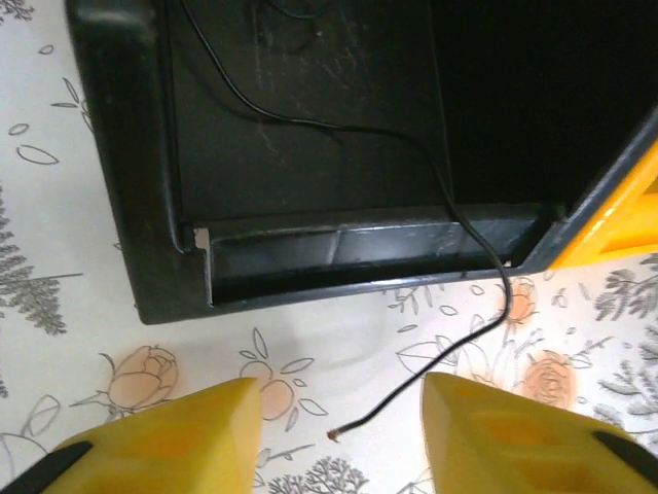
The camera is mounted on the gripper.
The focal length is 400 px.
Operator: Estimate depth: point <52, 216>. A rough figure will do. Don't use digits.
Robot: eleven centimetres
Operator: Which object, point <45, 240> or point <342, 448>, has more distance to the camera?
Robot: point <342, 448>
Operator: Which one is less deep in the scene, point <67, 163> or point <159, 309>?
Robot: point <159, 309>
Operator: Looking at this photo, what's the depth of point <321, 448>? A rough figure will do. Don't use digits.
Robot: thirteen centimetres
